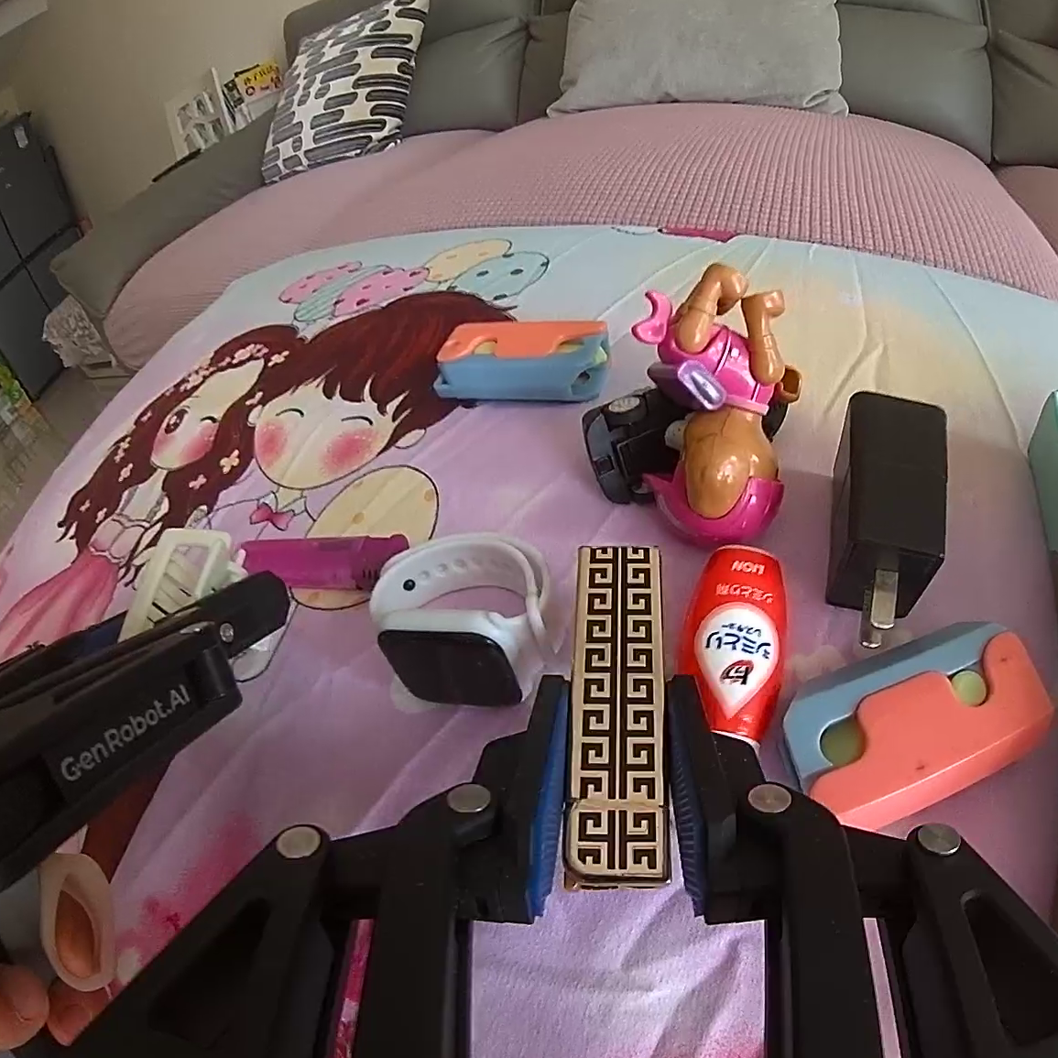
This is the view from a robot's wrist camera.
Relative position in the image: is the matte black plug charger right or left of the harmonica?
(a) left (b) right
(b) right

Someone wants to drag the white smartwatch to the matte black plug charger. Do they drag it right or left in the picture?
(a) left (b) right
(b) right

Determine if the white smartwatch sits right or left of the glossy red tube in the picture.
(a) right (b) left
(b) left

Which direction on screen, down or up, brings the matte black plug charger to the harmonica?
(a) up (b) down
(b) down

